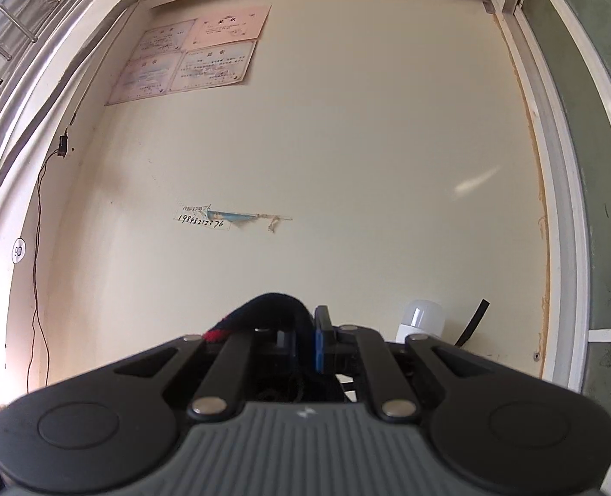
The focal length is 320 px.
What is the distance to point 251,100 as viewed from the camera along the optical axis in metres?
0.526

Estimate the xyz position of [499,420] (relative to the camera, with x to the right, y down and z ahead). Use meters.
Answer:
(0.038, 0.034, 0.047)

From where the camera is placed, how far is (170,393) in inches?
2.43

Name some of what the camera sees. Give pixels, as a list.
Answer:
- sweater (269, 308)

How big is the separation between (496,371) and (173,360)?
80mm

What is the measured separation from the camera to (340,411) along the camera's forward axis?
57 mm

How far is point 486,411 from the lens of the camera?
0.166ft

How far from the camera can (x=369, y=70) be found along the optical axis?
0.503 m

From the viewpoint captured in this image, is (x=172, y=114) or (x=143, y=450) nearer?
(x=143, y=450)

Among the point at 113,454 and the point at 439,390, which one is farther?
the point at 439,390

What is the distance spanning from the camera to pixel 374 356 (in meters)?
0.079

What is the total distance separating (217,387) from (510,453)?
59mm

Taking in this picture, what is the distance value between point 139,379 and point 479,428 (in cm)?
7.1

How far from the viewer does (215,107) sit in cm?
53.6

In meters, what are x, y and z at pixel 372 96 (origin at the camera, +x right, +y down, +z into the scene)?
(0.115, -0.257, 0.494)

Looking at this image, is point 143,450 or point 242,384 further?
point 242,384

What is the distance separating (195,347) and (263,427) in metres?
0.037

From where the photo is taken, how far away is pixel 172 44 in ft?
1.935
